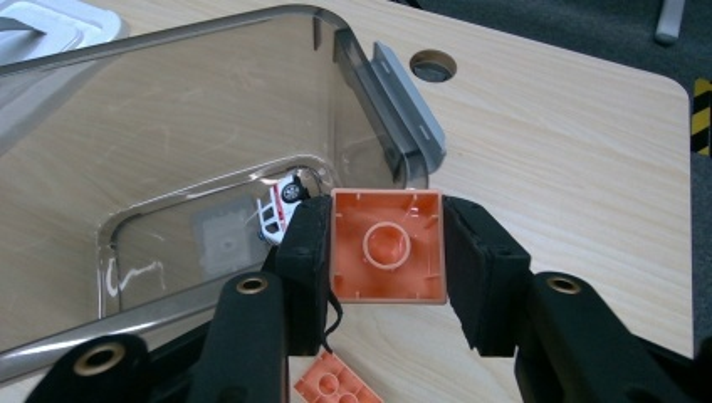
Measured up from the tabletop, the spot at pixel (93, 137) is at 7.0 cm.
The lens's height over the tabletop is 27.0 cm.
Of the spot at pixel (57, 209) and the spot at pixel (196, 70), the spot at pixel (196, 70) is higher.
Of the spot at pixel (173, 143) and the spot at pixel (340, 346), the spot at pixel (340, 346) is lower.
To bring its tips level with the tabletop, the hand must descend 16.7 cm.
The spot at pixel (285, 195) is 4.3 cm above the tabletop.
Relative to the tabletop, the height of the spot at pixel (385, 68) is 11.5 cm.
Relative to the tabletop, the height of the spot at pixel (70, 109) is 9.6 cm.
